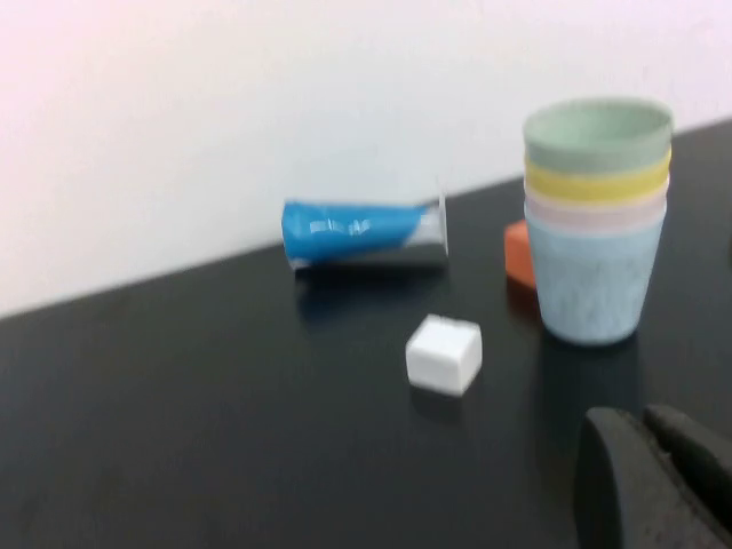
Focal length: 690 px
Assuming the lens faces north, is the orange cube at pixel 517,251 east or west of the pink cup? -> west
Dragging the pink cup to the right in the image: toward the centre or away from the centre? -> away from the centre
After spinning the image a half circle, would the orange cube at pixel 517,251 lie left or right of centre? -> left
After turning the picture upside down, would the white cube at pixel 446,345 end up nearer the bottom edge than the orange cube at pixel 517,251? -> no
